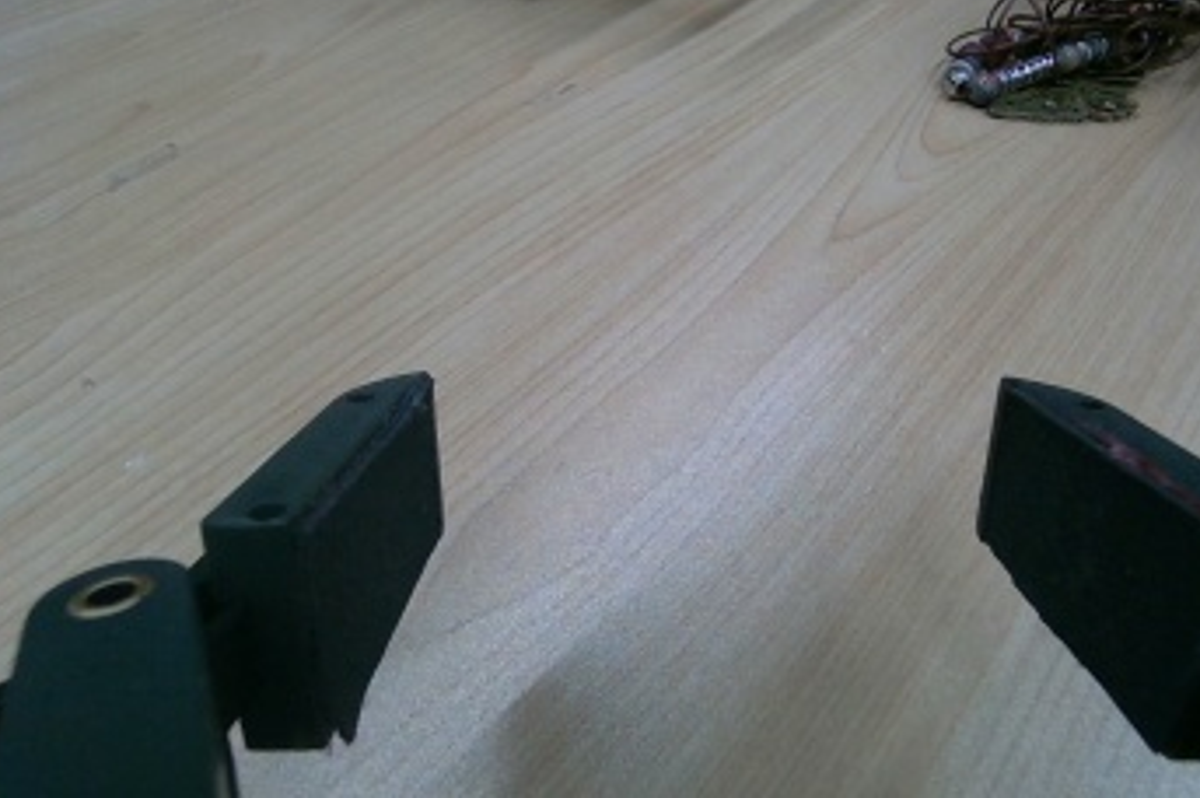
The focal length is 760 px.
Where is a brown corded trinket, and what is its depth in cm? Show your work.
Location: (1086, 26)
Opposite edges: (949, 45), (1198, 45)
Size in the image = 1198 − 949 = 249 px
Actual size ≈ 7.3 cm
Distance from the camera = focal length × actual size / size in the image = 760 × 7.3 / 249 = 22.3 cm
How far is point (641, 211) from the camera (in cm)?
19.5
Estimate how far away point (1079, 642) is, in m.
0.075
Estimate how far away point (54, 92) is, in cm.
26.4
